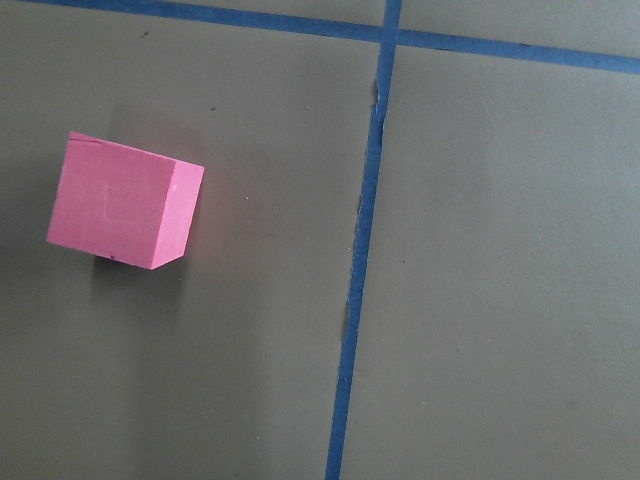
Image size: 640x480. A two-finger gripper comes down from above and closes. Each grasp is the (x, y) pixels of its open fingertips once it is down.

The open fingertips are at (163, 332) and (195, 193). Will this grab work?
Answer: No

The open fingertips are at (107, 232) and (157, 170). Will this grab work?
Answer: No

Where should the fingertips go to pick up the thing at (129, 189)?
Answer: [[111, 269], [159, 131]]

